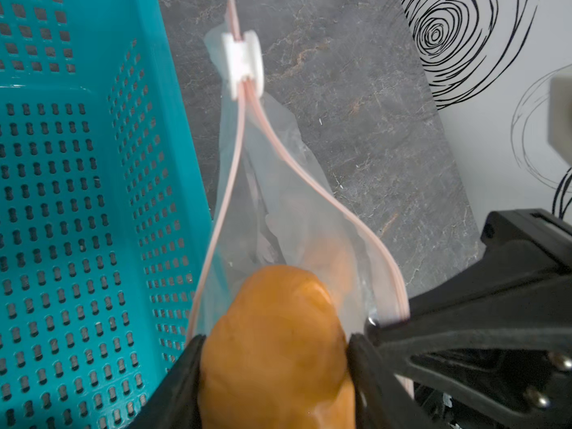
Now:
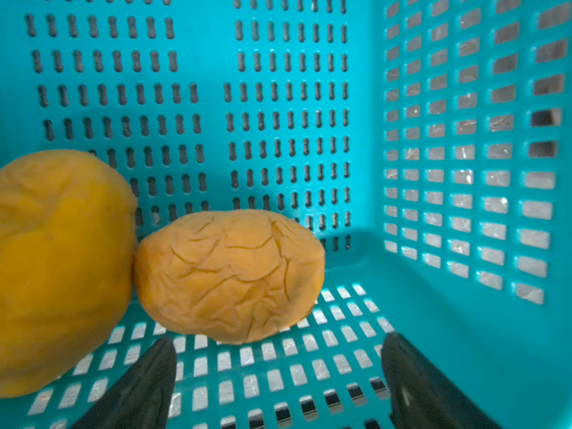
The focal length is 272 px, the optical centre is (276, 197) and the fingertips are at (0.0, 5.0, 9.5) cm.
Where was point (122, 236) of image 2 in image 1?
out of view
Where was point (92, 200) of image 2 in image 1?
out of view
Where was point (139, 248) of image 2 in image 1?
out of view
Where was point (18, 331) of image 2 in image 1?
out of view
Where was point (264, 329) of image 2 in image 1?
out of view
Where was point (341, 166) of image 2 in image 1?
[124, 339]
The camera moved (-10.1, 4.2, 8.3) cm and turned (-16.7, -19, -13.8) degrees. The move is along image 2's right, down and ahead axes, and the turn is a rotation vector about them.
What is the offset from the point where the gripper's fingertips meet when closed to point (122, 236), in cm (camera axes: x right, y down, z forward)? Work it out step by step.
In image 1: out of view, so can't triangulate
Depth ≈ 11.4 cm
Right of the camera = (x − centre x) × depth ÷ focal length = (122 − 276) × 11.4 ÷ 272 = -6.5 cm
Down from the camera = (y − centre y) × depth ÷ focal length = (236 − 197) × 11.4 ÷ 272 = 1.6 cm
From the fingertips = (right, down, depth) − fingertips = (-6.5, 1.6, 11.4) − (0.0, 5.0, 9.5) = (-6.5, -3.4, 1.9) cm
Between the fingers? no
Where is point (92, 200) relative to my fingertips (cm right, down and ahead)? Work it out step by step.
In image 1: out of view, so can't triangulate
Depth ≈ 10.4 cm
Right of the camera = (x − centre x) × depth ÷ focal length = (92 − 276) × 10.4 ÷ 272 = -7.0 cm
Down from the camera = (y − centre y) × depth ÷ focal length = (200 − 197) × 10.4 ÷ 272 = 0.1 cm
From the fingertips = (right, down, depth) − fingertips = (-7.0, 0.1, 10.4) − (0.0, 5.0, 9.5) = (-7.0, -4.9, 0.9) cm
Between the fingers? no
